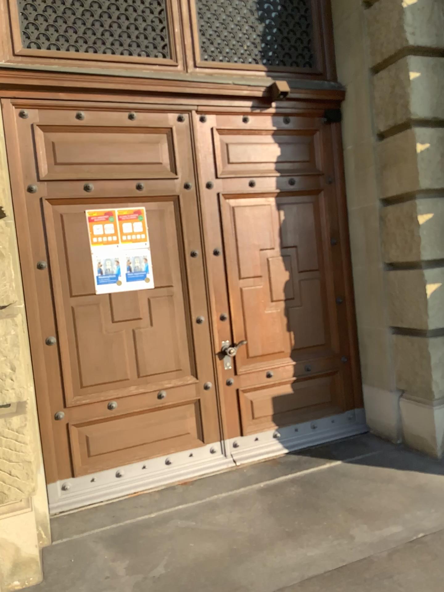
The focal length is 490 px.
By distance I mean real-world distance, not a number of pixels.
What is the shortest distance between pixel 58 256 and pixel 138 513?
71.0 inches

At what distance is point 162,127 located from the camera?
3645 millimetres

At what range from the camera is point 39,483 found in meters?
2.84

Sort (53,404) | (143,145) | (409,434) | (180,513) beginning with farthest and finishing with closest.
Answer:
(409,434), (143,145), (53,404), (180,513)

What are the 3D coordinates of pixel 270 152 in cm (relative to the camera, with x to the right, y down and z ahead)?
(40, -111, 396)

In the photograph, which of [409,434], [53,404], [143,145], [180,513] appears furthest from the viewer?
[409,434]

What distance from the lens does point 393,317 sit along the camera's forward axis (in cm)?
385

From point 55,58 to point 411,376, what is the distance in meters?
3.49

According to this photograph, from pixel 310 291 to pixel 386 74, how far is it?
1.77 metres

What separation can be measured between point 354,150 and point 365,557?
2997mm

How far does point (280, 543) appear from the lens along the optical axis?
2730mm

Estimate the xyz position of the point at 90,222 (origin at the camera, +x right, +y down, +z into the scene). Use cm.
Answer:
(-93, -48, 346)

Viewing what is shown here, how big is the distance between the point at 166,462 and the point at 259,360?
106 cm

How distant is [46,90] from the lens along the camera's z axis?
3297 millimetres

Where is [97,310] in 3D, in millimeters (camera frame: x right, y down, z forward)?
(-884, 145, 3488)

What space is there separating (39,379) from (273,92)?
278 centimetres

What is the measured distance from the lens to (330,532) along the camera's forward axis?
2.79m

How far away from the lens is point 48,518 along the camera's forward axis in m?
3.15

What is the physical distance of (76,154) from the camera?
342 cm

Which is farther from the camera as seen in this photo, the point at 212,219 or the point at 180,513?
the point at 212,219

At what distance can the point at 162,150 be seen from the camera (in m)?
3.66

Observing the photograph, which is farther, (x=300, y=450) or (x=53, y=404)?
(x=300, y=450)

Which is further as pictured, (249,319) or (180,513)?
(249,319)
